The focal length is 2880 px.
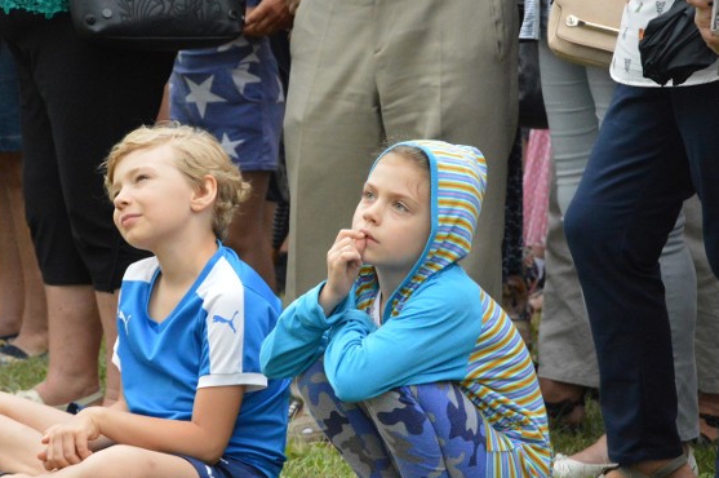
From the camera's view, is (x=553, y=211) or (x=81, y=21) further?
(x=553, y=211)

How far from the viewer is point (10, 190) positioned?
36.2ft

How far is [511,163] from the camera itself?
9.89 metres

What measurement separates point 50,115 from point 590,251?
196 cm

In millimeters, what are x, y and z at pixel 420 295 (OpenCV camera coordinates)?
(121, 112, 5725)

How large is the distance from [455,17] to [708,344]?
1479 millimetres

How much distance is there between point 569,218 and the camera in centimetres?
688

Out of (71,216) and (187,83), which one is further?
(187,83)

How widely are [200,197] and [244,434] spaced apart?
576 mm

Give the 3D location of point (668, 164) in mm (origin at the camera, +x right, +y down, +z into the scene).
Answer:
(708, -170, 6627)

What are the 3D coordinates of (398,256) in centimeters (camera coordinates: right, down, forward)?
(8, 3, 576)

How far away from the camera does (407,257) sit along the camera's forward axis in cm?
578

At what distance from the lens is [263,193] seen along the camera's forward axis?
34.3 feet

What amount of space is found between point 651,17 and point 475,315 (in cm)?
111

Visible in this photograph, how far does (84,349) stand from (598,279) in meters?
2.41

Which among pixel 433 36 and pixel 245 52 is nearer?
pixel 433 36

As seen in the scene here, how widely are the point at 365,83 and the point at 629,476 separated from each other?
5.08 feet

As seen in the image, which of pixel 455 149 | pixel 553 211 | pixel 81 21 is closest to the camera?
pixel 455 149

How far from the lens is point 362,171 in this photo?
8.29 metres

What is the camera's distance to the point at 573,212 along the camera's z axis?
6.86 meters

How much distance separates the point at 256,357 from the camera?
6369 mm

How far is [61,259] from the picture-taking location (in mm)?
8665

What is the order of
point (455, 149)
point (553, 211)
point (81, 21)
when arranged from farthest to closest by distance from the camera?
point (553, 211) → point (81, 21) → point (455, 149)
